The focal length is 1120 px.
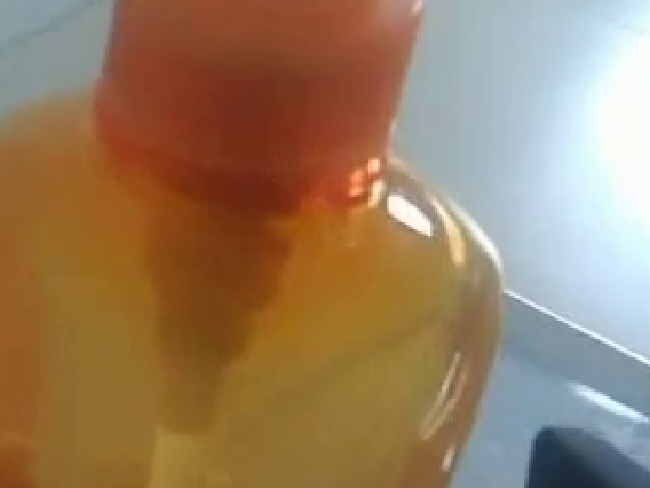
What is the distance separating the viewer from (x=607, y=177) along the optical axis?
617 millimetres

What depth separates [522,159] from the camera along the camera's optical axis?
61.4 centimetres

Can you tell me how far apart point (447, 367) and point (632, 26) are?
446 millimetres

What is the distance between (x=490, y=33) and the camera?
0.748m

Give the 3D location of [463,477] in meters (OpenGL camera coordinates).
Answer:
(0.048, -0.082, -0.406)

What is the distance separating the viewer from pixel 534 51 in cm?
73.7

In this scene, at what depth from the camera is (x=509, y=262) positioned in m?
0.528

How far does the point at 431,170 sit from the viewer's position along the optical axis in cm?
58.2

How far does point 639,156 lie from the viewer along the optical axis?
0.642 meters

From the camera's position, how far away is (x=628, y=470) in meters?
0.109

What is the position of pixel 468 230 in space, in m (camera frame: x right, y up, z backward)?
(0.065, 0.006, -0.526)

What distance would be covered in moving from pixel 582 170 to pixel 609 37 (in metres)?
0.199

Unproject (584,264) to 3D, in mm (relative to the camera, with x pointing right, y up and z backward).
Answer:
(120, -10, -539)

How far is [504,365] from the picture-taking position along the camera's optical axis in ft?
1.526
